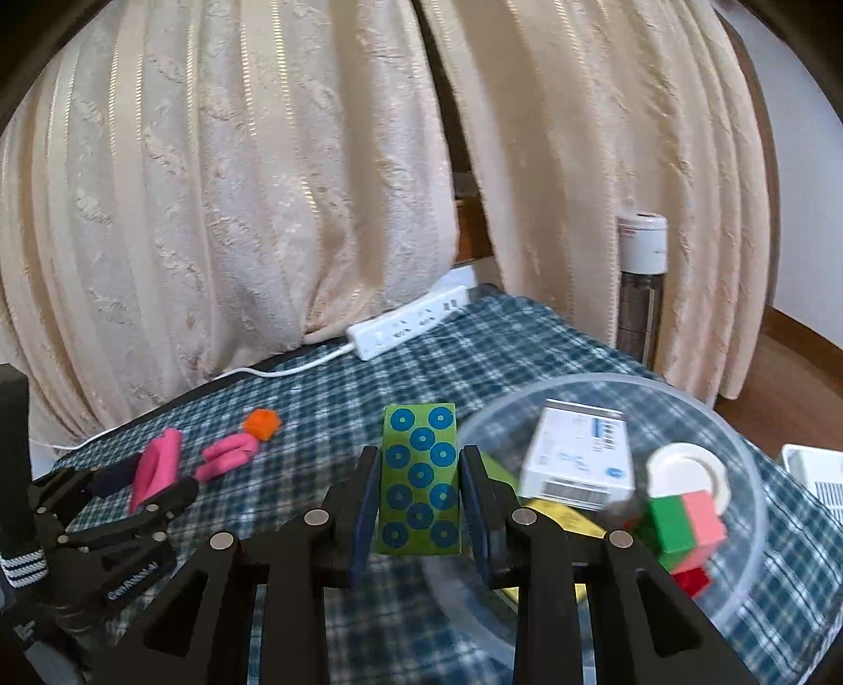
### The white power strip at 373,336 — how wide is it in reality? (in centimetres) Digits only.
4.6

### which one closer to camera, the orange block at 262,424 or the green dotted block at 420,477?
green dotted block

